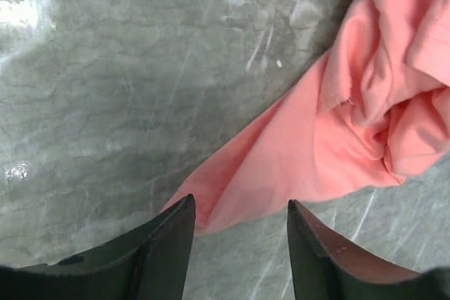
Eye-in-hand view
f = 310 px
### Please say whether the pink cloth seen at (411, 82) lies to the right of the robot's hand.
yes

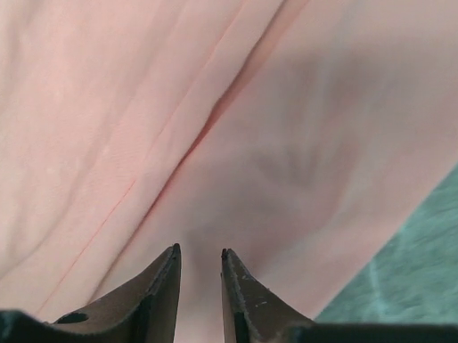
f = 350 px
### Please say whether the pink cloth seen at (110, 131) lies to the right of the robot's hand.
no

